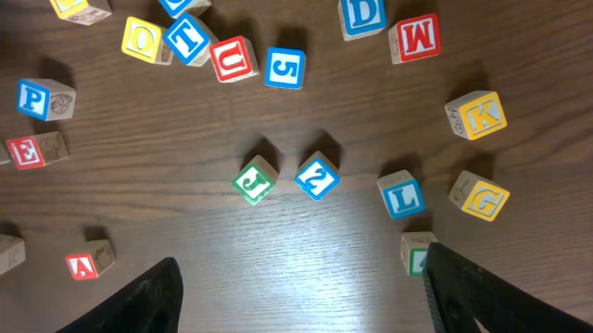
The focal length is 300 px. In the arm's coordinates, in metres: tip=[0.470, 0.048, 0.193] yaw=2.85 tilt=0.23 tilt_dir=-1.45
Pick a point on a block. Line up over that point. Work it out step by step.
Block: at (478, 195)
Spot straight below the gripper: (313, 163)
Offset right in the picture ≈ 0.141 m
Offset up in the picture ≈ -0.025 m
Picture right, in the arm's axes = (cos(yaw), sin(yaw)) = (cos(2.85), sin(2.85)) = (-0.958, 0.287)
Picture up, in the arm's axes = (-sin(yaw), cos(yaw)) = (-0.287, -0.958)
Move = offset right × picture right + offset up × picture up = 0.141 × (-0.958, 0.287) + (-0.025) × (-0.287, -0.958) = (-0.128, 0.064) m
Target = tip + move = (0.470, 0.048) + (-0.128, 0.064) = (0.342, 0.112) m
Distance to move = √((-0.128)² + 0.064²) = 0.143 m
Lined up before the move (within 0.02 m)? 0.143 ≥ 0.02, so no
